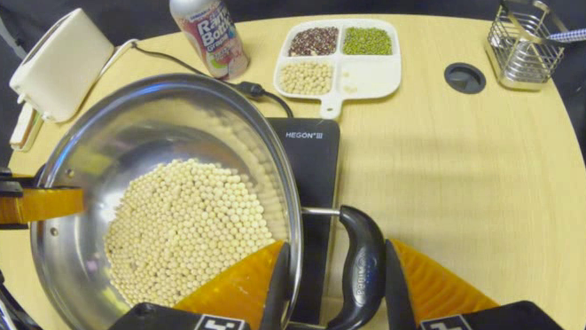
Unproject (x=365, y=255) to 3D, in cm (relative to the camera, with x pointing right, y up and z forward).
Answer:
(3.4, -5.1, 13.2)

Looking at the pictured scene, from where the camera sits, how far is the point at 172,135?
24.6 centimetres

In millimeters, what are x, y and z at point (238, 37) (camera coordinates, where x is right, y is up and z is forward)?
(-80, 192, 349)

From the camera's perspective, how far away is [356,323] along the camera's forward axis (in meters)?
0.118

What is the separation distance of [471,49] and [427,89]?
115 millimetres

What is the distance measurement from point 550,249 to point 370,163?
21.4 cm

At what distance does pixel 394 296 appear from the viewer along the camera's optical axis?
0.319ft

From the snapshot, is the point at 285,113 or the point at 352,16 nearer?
the point at 285,113

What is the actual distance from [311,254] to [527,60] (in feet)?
1.054

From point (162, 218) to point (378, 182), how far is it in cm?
20.3

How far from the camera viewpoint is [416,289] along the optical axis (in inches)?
3.78

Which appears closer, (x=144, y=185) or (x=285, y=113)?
(x=144, y=185)

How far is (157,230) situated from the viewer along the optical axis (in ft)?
0.765

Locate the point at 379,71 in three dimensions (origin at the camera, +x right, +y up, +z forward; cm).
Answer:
(10.1, 12.5, 31.0)

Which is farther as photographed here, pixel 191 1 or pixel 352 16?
pixel 352 16

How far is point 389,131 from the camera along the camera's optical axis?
0.281m

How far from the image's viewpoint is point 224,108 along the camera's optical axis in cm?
19.8

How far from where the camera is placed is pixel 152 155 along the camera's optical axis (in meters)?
0.257

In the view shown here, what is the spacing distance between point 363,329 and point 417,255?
12.7 cm

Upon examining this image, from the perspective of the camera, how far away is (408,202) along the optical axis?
244 mm

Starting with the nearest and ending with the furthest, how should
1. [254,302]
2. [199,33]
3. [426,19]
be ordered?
[254,302] < [199,33] < [426,19]

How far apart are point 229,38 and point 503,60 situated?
0.348 m

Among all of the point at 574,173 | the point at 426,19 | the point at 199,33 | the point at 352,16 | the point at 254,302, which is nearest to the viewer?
the point at 254,302
